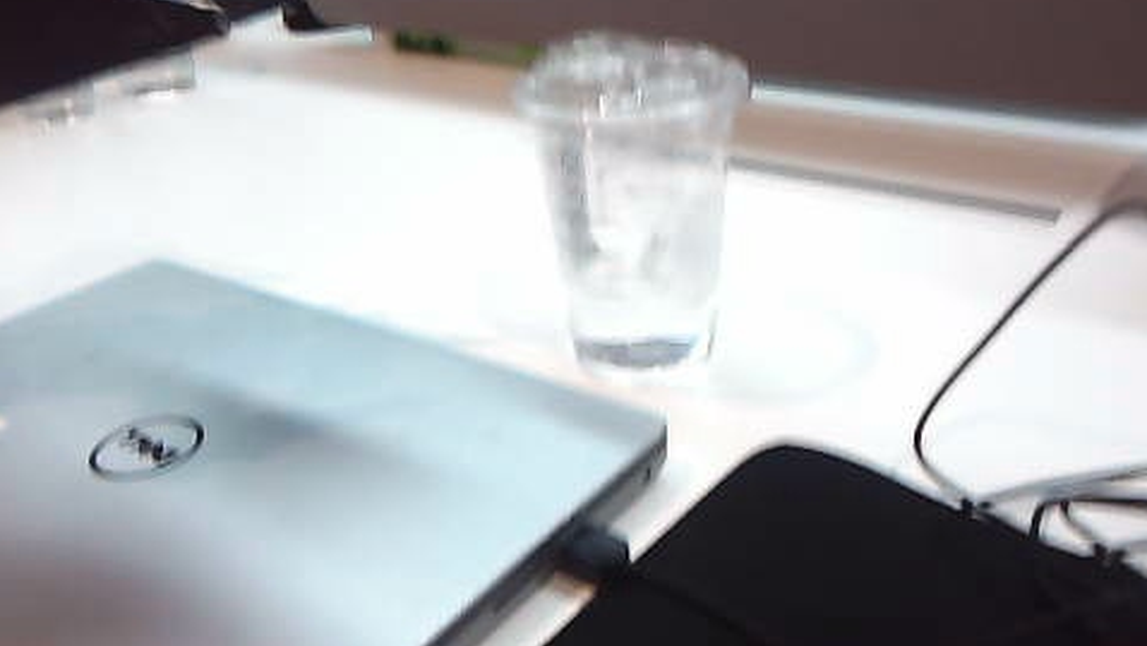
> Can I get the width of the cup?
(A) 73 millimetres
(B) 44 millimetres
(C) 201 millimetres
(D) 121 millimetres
A
